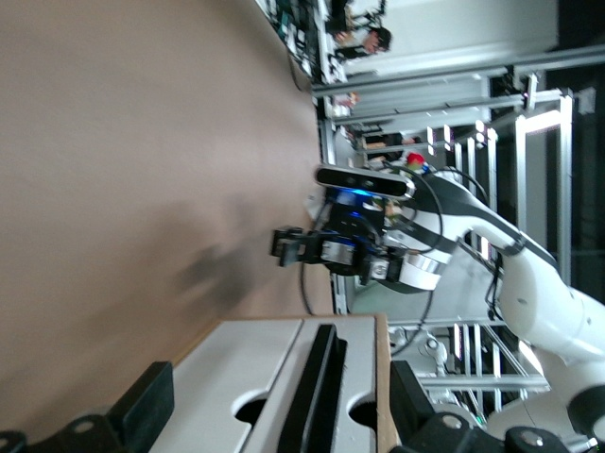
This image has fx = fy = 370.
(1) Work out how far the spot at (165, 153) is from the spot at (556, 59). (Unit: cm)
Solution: They're about 138.3 cm apart.
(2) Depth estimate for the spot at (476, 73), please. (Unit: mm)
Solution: Around 1275 mm.
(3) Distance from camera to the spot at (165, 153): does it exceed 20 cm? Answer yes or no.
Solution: Yes
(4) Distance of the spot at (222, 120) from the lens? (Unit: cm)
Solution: 51.9 cm.
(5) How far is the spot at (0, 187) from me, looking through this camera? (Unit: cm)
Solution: Roughly 20.4 cm from the viewpoint.
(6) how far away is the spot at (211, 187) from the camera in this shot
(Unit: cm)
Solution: Around 47.1 cm.
